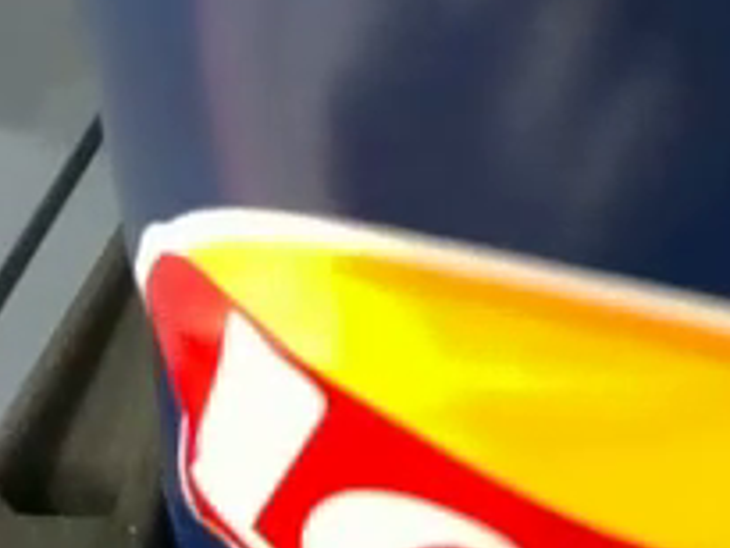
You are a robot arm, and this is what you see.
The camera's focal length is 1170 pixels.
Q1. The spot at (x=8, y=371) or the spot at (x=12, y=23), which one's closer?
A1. That would be the spot at (x=8, y=371).

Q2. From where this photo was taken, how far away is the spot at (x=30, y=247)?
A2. The depth is 25.7 cm.

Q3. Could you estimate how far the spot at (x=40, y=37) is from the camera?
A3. 28.9 cm or so.

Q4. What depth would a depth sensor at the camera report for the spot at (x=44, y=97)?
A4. It's about 27.9 cm away.

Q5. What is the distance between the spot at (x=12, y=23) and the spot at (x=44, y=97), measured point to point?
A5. Around 2.7 cm.

